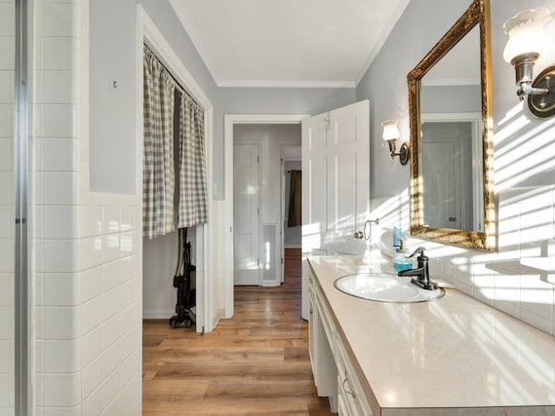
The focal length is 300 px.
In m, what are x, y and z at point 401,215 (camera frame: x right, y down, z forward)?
(0.81, 0.05, 1.92)

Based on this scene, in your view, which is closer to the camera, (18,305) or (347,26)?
(18,305)

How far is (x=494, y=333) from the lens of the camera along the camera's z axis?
0.83 meters

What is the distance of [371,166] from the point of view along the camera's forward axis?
2607 millimetres

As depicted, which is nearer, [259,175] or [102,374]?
[102,374]

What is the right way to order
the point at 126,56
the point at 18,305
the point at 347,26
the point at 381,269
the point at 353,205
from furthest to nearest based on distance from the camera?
1. the point at 353,205
2. the point at 347,26
3. the point at 381,269
4. the point at 126,56
5. the point at 18,305

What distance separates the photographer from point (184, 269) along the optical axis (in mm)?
2897

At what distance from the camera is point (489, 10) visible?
3.57ft

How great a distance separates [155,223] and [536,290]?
72.5 inches

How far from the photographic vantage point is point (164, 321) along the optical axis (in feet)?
9.92

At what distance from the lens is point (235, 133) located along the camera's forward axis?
4.32 meters

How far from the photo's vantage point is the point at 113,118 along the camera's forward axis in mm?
1276

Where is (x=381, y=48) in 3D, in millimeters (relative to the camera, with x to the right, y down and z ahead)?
(820, -1254, 2301)

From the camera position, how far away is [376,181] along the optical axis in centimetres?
251

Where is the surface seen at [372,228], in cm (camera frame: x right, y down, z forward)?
(79, 17, 243)

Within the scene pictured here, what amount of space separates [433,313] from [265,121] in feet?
8.30

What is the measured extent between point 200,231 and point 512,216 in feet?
7.57

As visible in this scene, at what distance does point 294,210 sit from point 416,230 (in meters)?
5.93

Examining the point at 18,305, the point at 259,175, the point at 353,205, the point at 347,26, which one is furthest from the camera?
the point at 259,175

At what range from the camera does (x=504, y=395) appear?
554mm

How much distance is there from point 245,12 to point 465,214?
6.06 feet

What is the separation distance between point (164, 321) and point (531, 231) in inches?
121

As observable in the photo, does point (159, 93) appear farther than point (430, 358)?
Yes
